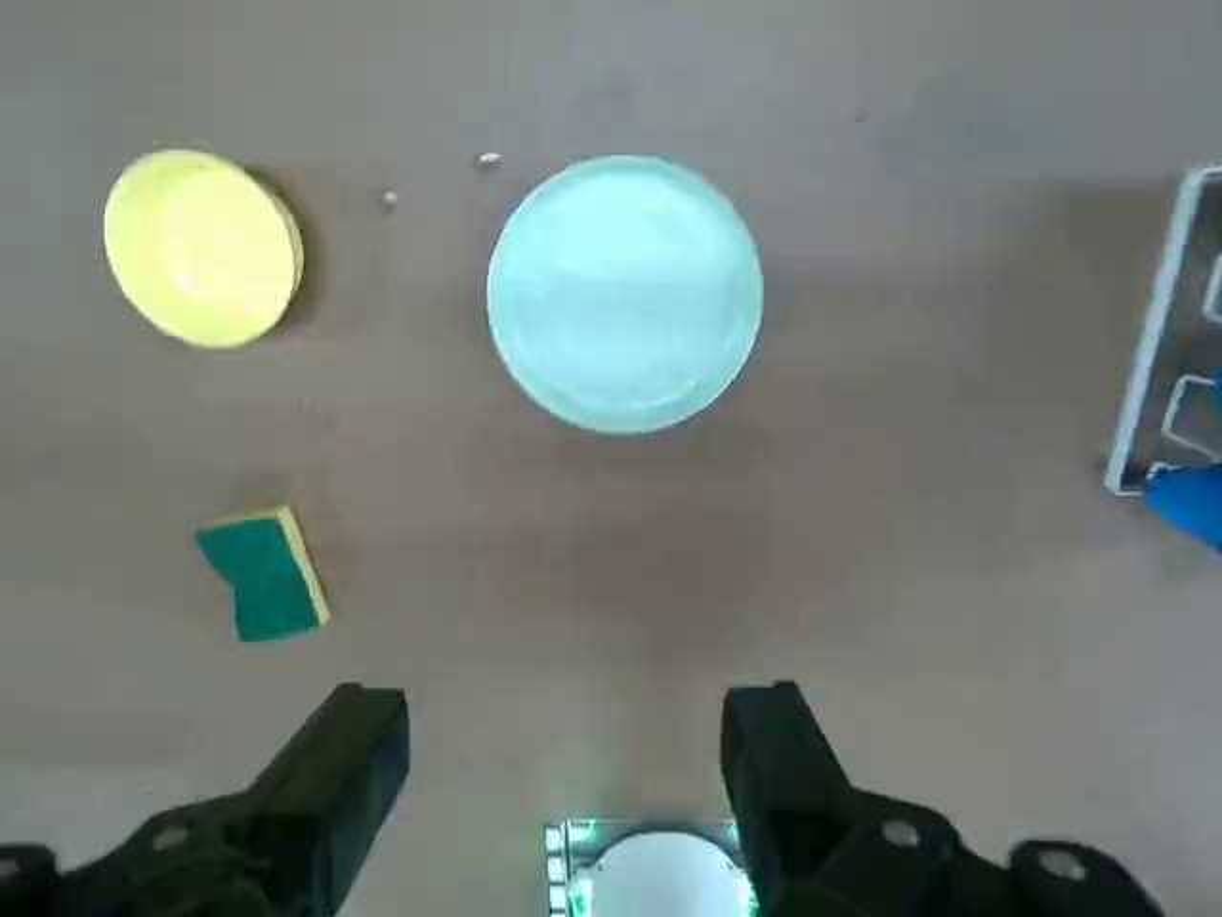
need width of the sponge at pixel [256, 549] Around 0.06 m.
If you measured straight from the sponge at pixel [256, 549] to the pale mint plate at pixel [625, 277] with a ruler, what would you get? Around 0.34 m.
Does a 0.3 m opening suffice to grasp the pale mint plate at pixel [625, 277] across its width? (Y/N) Y.
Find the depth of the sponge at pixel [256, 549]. Around 0.56 m.
